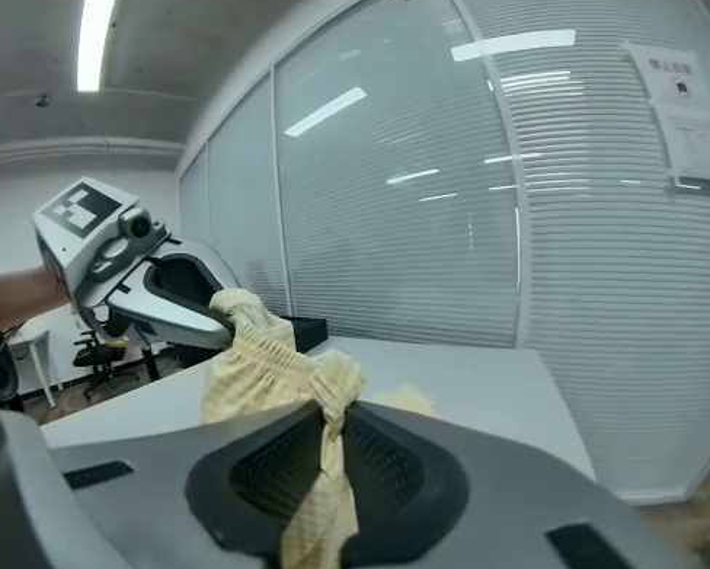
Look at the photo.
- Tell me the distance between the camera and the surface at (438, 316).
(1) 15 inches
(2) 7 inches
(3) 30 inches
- (3)
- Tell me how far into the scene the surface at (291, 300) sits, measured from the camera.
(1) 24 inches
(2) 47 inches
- (2)
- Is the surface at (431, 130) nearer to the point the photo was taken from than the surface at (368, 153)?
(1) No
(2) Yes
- (2)
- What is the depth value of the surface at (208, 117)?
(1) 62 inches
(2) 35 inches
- (1)
